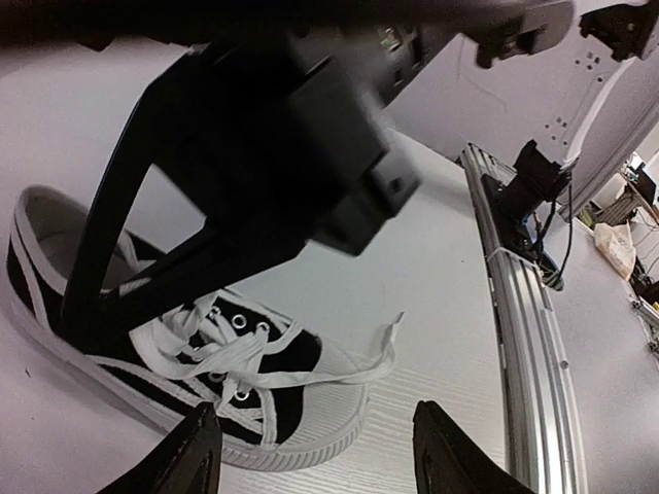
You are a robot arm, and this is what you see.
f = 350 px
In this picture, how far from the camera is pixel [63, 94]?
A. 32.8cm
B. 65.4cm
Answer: A
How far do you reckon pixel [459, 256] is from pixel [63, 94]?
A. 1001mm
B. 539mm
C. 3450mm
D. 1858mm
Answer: B
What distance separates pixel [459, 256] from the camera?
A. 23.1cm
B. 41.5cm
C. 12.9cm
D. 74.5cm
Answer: B
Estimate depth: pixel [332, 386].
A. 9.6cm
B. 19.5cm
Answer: B
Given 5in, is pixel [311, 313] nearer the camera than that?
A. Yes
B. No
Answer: B
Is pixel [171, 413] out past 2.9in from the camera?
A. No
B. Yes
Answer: B
